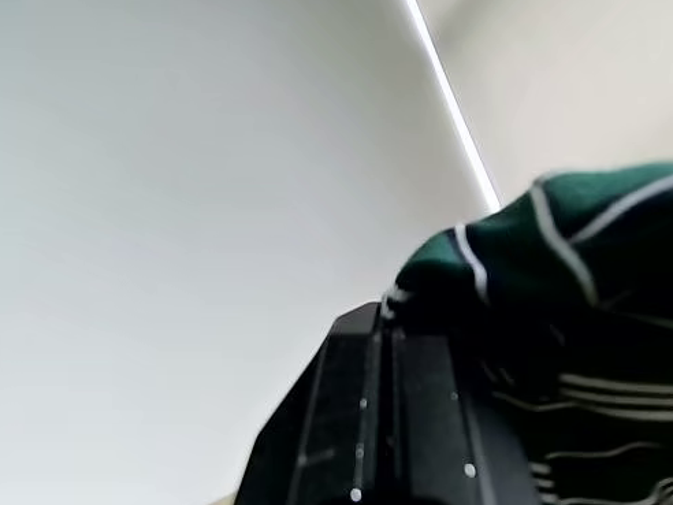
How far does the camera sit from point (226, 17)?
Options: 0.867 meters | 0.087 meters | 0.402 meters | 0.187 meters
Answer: 0.867 meters
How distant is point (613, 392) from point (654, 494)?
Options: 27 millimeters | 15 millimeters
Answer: 27 millimeters
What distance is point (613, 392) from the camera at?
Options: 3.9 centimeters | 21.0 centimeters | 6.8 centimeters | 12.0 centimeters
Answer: 6.8 centimeters
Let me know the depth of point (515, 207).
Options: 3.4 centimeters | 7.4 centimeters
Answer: 7.4 centimeters
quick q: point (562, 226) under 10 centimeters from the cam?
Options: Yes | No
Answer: Yes
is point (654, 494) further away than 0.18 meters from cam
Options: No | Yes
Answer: No
